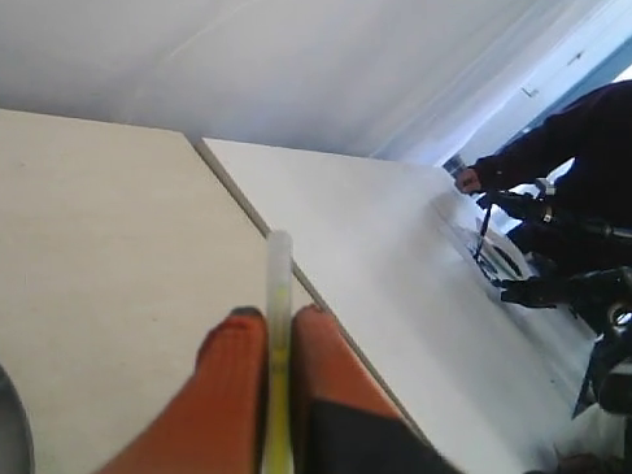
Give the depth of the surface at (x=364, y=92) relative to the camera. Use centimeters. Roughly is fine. That's 147 cm.
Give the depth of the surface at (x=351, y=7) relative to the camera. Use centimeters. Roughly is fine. That's 118 cm.
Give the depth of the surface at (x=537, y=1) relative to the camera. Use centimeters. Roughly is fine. That's 171 cm.
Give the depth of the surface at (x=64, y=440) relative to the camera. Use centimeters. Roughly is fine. That's 49 cm.
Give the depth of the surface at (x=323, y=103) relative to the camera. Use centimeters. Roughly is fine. That's 139 cm.
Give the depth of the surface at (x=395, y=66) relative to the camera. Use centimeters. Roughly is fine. That's 147 cm.
